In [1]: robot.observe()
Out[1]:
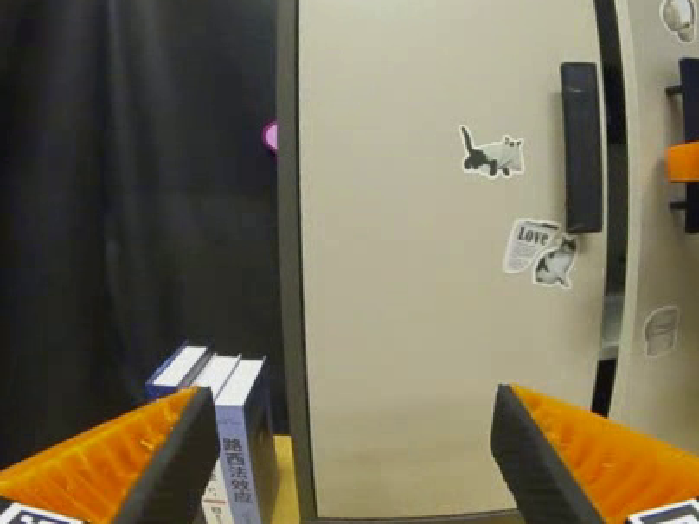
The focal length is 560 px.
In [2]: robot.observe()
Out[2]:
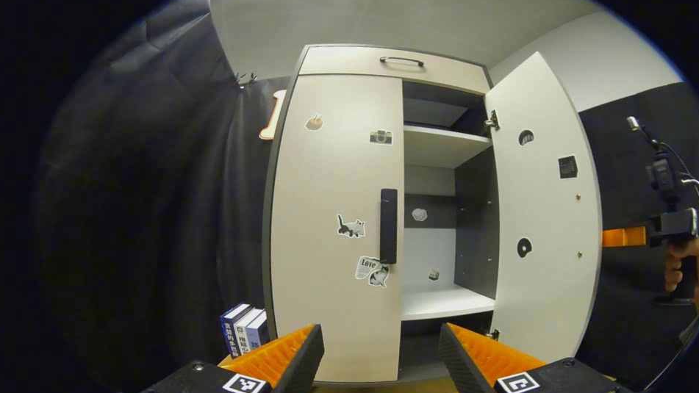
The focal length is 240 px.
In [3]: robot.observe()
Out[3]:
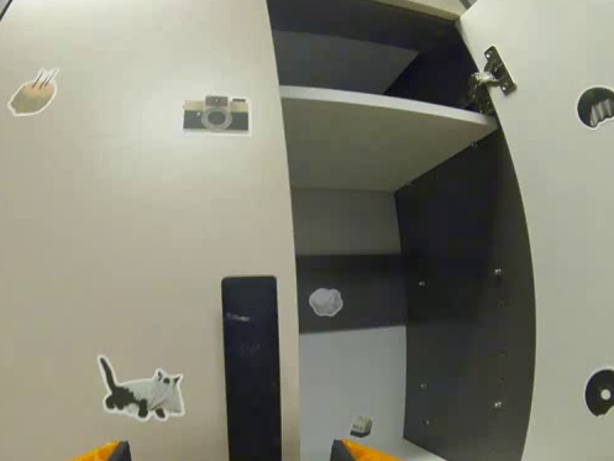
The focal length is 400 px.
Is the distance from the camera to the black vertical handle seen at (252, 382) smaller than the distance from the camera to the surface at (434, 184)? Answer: yes
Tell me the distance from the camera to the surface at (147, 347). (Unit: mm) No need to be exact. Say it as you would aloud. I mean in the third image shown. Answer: two hundred ten millimetres
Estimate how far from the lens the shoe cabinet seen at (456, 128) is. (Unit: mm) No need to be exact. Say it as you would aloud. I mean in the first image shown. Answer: four hundred nine millimetres
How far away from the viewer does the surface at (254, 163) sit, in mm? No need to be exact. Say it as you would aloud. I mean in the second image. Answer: nine hundred twenty-one millimetres
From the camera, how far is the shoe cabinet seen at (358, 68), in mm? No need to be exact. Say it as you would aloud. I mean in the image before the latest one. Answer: five hundred three millimetres
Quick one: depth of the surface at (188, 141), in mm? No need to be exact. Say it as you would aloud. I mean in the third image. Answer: two hundred forty-nine millimetres
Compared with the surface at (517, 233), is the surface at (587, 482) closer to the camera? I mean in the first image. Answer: yes
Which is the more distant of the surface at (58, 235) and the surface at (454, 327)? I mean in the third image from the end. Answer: the surface at (58, 235)
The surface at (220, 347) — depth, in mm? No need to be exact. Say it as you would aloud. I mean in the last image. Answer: two hundred twenty-three millimetres
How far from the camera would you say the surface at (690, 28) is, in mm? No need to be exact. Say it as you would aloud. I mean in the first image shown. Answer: three hundred thirty-six millimetres
